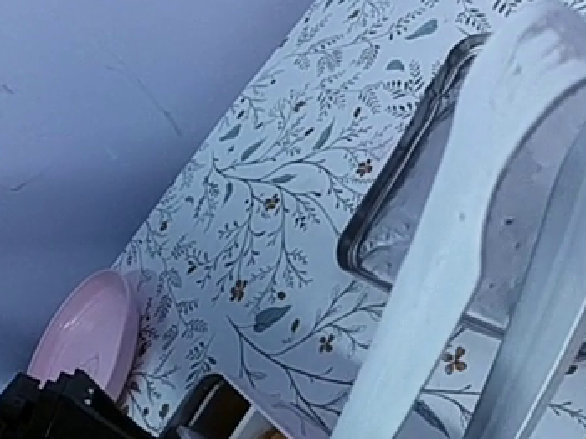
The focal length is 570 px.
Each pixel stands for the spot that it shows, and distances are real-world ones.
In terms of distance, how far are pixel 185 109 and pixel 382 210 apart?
381 mm

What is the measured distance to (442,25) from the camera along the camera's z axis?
0.41m

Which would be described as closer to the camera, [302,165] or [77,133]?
[302,165]

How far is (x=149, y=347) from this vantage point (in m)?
0.46

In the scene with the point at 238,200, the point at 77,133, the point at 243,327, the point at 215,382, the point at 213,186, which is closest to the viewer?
the point at 215,382

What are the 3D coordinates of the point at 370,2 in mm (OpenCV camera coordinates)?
(75, -207, 516)

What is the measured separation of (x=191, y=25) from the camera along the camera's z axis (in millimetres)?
633

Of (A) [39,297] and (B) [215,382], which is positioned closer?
(B) [215,382]

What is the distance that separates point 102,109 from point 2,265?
8.48 inches

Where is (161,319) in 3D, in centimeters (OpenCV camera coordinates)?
(-11.1, 8.4, 46.8)

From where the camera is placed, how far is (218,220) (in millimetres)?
491

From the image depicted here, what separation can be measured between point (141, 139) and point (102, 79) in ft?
0.28

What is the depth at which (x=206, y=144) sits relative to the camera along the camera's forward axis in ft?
1.97

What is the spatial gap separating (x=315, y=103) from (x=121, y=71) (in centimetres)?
25.6

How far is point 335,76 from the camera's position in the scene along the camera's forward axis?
484 mm

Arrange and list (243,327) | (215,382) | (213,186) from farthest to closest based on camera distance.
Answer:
(213,186) → (243,327) → (215,382)

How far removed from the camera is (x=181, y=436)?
0.913 ft

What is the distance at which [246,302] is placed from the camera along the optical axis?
15.67 inches

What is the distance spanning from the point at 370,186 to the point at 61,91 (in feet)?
1.31

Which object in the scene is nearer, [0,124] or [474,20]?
[474,20]

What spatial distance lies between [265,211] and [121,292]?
17.0 centimetres

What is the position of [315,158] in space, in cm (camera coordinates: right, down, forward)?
(1.7, -4.7, 43.5)

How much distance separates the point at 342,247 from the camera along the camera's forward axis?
346 mm
